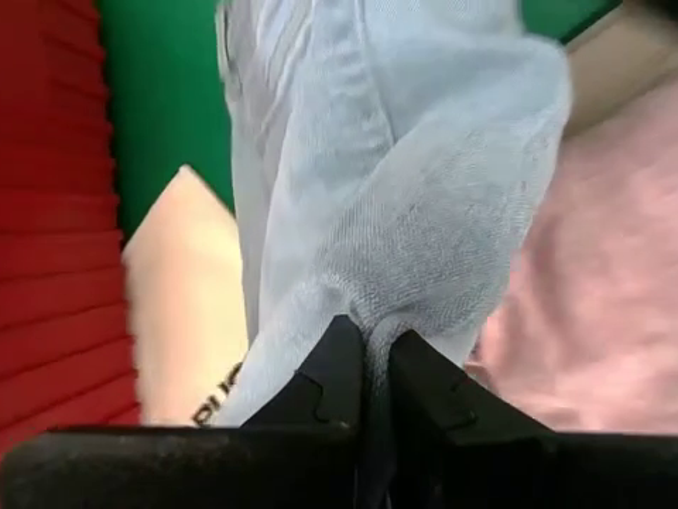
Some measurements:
Depth of the spot at (531, 20) from the viewer (millimetres)? About 271 mm.
What's the distance to the spot at (181, 228) from the camera position (millimetres)? About 390 mm.
How far is it from the spot at (531, 20) over to the spot at (181, 228) (millimetres)? About 298 mm.
What's the distance from my viewpoint to the spot at (209, 331) (millimetres)? About 387 mm.
Let me know the depth of the spot at (65, 241). Use millimetres. About 335 mm.
Give me the depth of the spot at (188, 40). Use millimetres. About 382 mm.
Distance of the spot at (651, 40) from the lens (millimetres)? About 235 mm.
